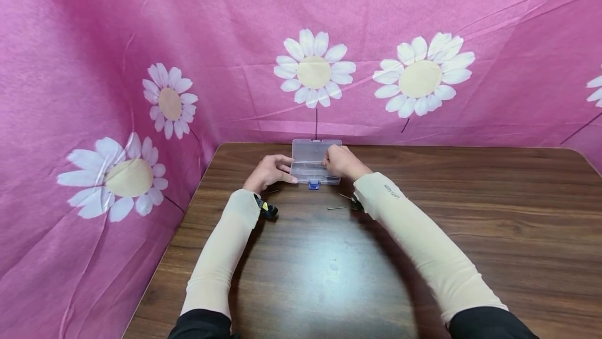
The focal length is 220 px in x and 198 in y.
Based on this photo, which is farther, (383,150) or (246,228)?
(383,150)

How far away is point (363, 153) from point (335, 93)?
0.210 metres

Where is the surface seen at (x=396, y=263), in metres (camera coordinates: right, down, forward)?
(0.208, 0.214, 0.448)

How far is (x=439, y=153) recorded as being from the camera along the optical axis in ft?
1.943

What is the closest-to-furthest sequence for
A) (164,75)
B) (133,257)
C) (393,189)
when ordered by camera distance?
(393,189), (133,257), (164,75)

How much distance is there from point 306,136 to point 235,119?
0.718 feet

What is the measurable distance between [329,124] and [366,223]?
303 millimetres

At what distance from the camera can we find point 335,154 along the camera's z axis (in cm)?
48.9

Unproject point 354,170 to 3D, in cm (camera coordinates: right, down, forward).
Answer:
(11.6, 0.1, 43.3)

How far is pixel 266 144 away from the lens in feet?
2.323

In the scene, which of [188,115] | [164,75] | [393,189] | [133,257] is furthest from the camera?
[188,115]

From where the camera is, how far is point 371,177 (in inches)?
15.83

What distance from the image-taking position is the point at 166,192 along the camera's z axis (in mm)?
477

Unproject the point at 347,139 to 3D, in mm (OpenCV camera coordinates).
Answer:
(149, -98, 635)

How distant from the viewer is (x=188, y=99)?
56.3 centimetres

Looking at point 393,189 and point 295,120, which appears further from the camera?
point 295,120

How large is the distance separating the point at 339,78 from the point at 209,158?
0.467 meters

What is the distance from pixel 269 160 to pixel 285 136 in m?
0.156

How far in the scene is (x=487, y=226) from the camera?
0.467 metres

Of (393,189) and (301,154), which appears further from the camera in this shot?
(301,154)

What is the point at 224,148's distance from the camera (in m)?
0.717

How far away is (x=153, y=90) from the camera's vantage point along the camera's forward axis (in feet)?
1.477

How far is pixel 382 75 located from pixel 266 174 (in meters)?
0.357
